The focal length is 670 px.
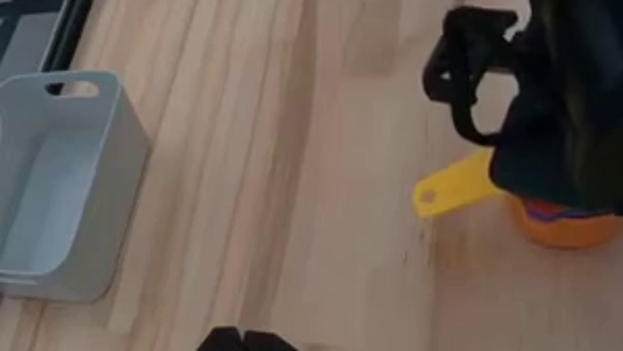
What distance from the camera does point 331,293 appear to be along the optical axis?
20.13 inches

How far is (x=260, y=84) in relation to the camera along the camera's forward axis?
634 millimetres

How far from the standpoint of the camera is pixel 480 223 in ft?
1.700

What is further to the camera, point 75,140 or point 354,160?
point 75,140

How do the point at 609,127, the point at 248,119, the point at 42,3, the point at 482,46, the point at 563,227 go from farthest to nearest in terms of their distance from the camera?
the point at 42,3 > the point at 248,119 > the point at 563,227 > the point at 482,46 > the point at 609,127

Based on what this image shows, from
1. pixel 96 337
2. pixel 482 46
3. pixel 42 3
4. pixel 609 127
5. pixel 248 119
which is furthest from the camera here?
pixel 42 3

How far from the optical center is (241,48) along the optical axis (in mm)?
662

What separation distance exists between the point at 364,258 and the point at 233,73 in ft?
0.762

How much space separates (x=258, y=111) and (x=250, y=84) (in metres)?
0.033

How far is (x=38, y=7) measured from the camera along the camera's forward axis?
7.176 ft

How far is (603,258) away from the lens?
488 millimetres

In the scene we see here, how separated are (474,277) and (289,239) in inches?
5.52

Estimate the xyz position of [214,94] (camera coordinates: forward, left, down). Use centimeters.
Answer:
(63.9, 9.2, -7.6)

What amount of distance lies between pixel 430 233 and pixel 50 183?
356mm

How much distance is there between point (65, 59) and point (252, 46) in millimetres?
211

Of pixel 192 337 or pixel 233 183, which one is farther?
pixel 233 183

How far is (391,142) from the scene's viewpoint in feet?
1.875

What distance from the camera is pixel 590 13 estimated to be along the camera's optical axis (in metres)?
0.257

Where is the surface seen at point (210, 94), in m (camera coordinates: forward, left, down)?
(0.640, 0.096, -0.076)

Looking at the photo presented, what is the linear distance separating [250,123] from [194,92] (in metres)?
0.075

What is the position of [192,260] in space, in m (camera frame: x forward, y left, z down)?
(0.550, 0.100, 0.070)

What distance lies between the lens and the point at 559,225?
473 millimetres
